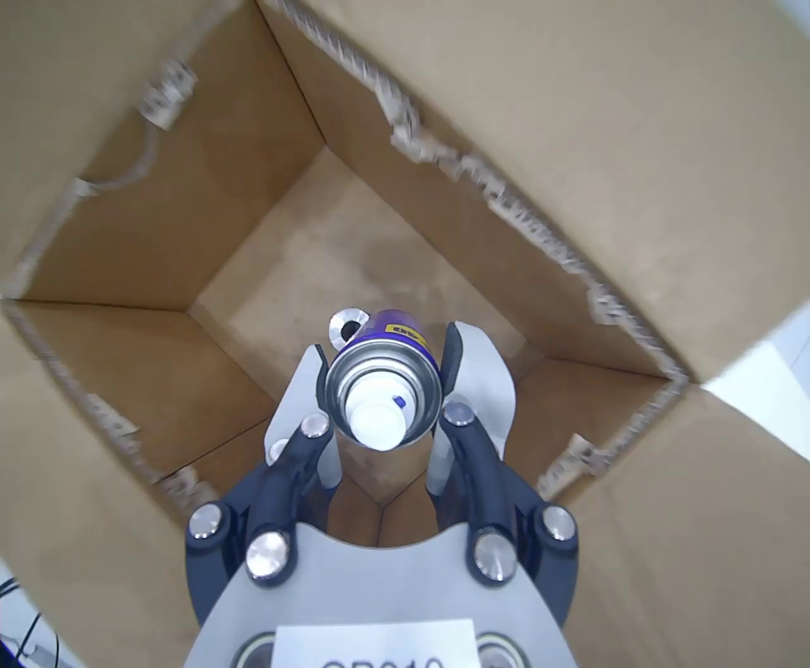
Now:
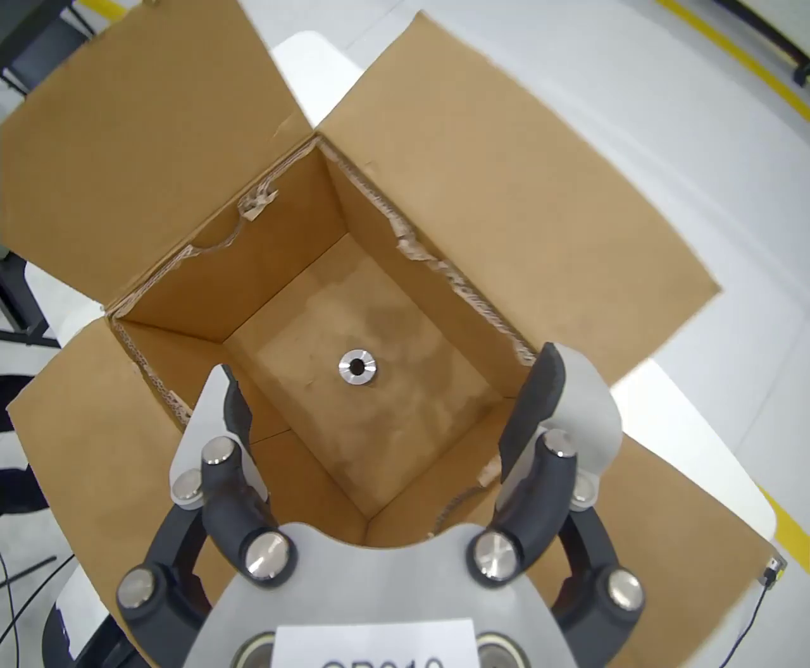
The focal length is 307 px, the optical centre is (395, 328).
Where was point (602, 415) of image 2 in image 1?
moved
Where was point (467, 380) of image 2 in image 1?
[498, 336]
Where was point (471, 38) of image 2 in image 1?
out of view
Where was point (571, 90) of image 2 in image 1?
out of view
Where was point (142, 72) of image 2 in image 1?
out of view
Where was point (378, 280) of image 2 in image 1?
[373, 212]
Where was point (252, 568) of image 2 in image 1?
on the gripper
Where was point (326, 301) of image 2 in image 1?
[308, 246]
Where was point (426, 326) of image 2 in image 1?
[440, 269]
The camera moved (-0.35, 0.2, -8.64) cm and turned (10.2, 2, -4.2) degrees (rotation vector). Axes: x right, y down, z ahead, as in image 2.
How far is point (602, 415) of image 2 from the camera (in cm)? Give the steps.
Match in image 1: it moved, so can't triangulate
Depth by eye ≈ 7.8 cm
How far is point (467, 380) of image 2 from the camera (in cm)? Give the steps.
Match in image 1: (498, 336)
Lens distortion: small
Corrected for the turn = (498, 336) rotated by (-10.2, -2, 4.2) degrees = (486, 398)
Disparity in x = 486 − 467 = 19 px
Pixels from centre = 486 − 395 = 91 px
Depth = (focal length × move right − pixels from centre × move ahead) / disparity = (307 × (-0.35) − 91 × (-8.64)) / 19 = (-107.45 − (-786.24)) / 19 = 678.79 / 19 = 35.7 cm
